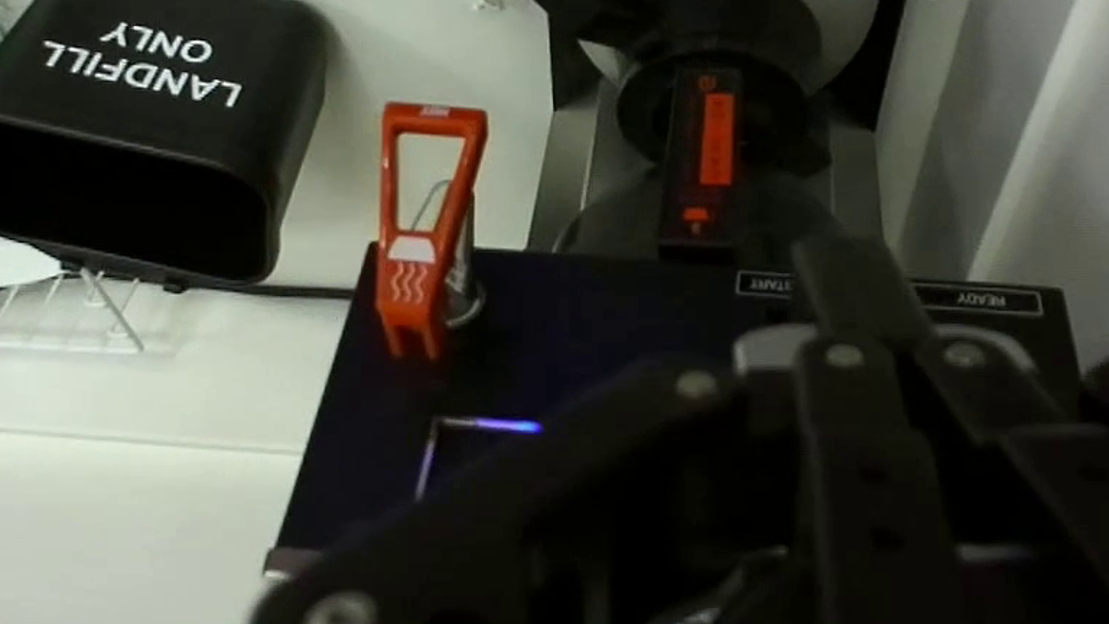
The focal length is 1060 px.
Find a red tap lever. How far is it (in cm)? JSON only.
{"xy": [423, 259], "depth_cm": 26.7}
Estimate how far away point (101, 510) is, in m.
0.84
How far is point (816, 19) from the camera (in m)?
0.52
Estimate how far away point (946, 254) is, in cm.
68.3
